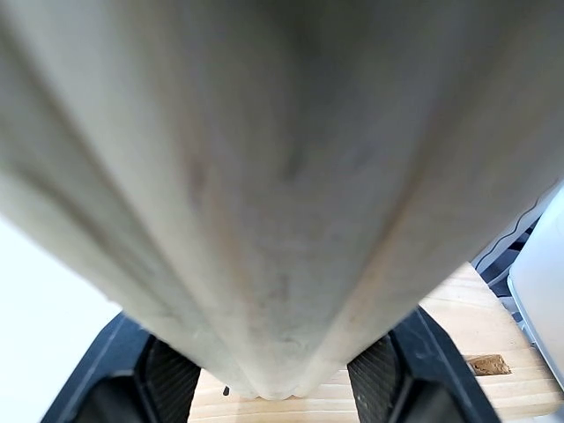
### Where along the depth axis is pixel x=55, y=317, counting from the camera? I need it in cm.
16.7 centimetres.

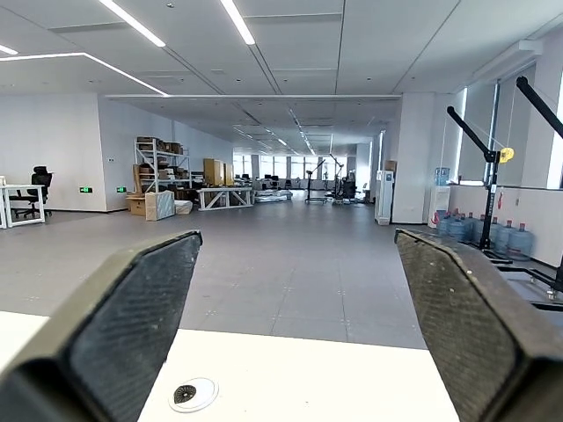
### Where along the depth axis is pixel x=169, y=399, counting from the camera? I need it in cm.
32.3 centimetres.

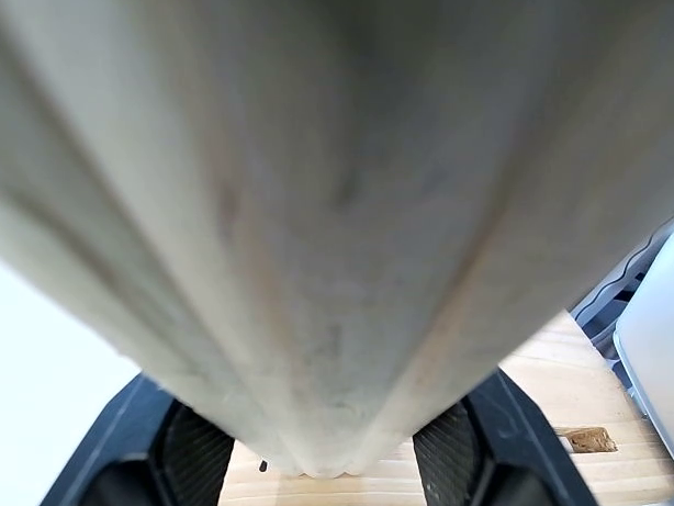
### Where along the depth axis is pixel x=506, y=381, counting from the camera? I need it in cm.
6.6 centimetres.

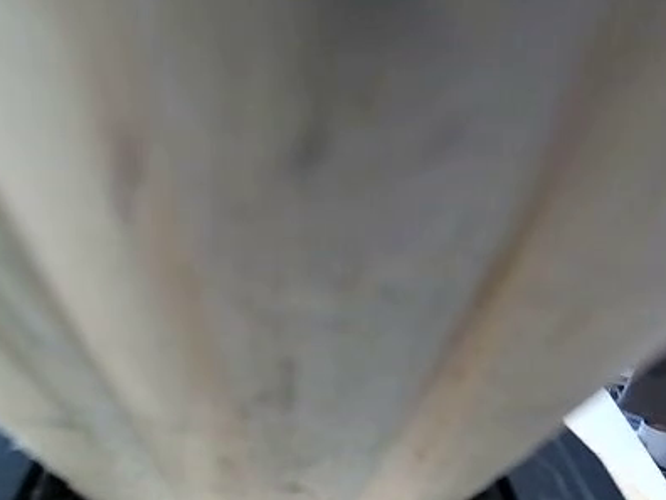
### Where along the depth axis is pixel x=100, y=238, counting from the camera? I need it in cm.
4.1 centimetres.

